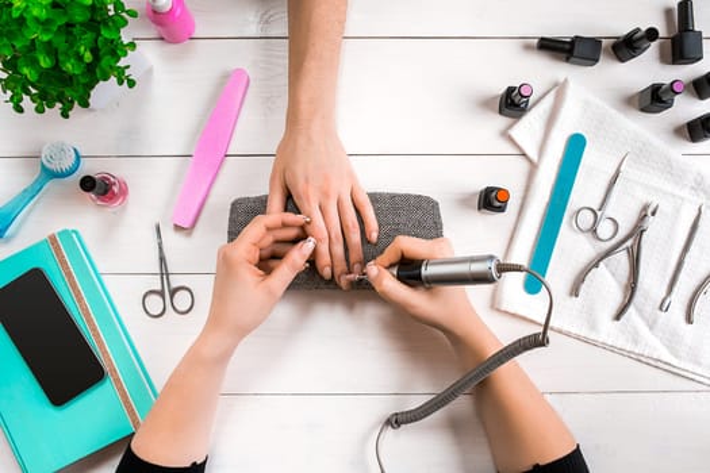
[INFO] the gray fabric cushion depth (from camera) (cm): 71.2
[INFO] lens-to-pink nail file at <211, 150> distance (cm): 75.2
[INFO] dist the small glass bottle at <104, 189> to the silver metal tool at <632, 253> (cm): 54.9
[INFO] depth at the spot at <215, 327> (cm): 67.1
